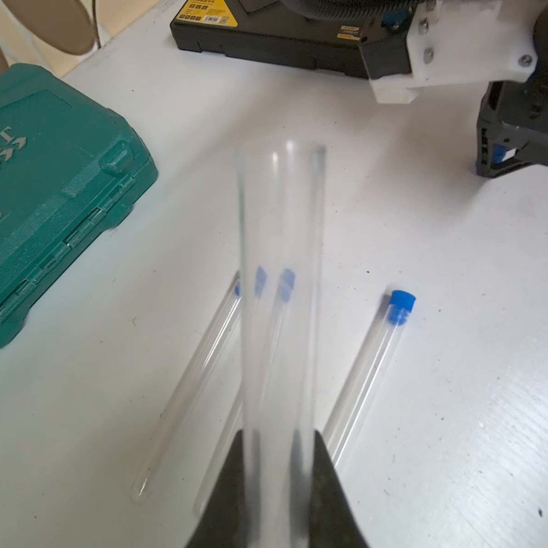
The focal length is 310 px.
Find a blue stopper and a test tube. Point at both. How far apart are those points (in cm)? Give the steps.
Blue stopper: pixel (403, 301), depth ~ 21.3 cm
Test tube: pixel (204, 358), depth ~ 22.2 cm
Gap in the image plane ~ 14.5 cm
Depth gap = 22.2 - 21.3 = 0.9 cm
Total distance = sqrt(gap in the image plane**2 + depth gap**2) = sqrt(14.5**2 + 0.9**2) = 14.5 cm
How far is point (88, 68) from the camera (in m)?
0.373
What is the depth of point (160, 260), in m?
0.257
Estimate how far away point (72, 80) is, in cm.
36.8
